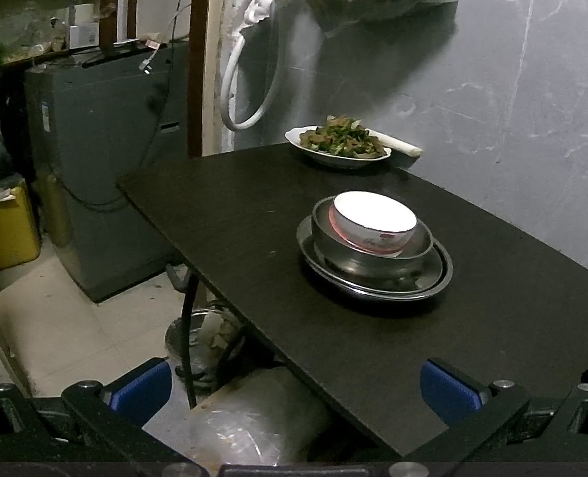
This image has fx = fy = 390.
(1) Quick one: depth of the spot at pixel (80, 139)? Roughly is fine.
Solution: 41 inches
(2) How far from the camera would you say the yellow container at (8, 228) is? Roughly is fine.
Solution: 53 inches
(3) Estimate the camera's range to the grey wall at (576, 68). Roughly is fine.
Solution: 17 inches
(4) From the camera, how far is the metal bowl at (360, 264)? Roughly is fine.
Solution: 14 inches
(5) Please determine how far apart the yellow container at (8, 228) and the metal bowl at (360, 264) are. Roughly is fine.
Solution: 65 inches
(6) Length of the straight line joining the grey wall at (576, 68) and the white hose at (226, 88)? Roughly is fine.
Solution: 26 inches
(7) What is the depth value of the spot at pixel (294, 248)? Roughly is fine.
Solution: 17 inches
